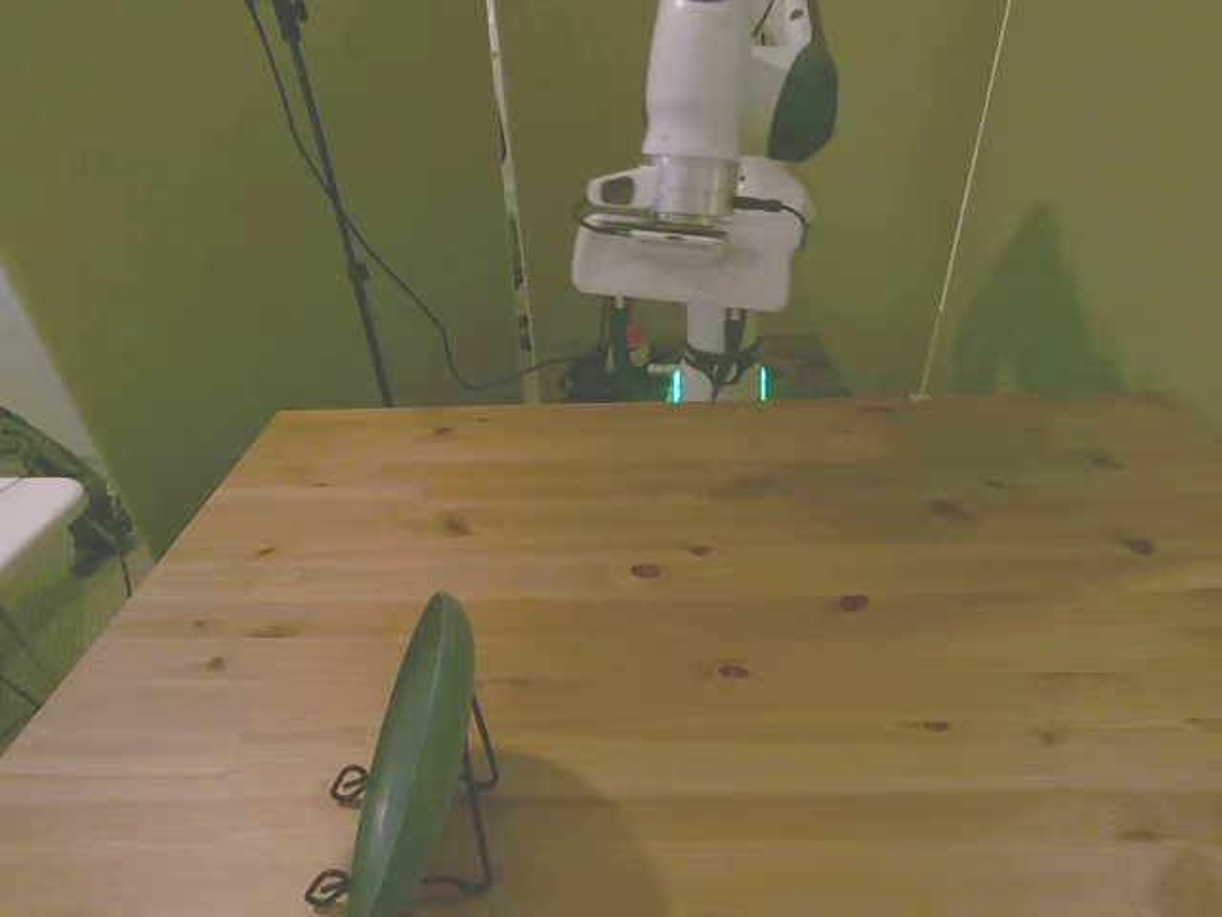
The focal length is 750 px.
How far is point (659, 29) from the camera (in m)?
0.598
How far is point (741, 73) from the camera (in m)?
0.597
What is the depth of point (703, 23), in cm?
57.6
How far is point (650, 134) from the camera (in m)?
0.629
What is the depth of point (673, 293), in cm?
67.9
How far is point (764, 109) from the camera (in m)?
0.665
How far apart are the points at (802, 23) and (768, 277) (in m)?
0.263
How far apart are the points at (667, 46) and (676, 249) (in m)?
0.159
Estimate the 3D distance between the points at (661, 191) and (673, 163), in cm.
2.4
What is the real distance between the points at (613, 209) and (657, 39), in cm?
13.5
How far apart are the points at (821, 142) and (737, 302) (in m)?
0.174
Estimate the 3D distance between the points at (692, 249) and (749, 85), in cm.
13.7
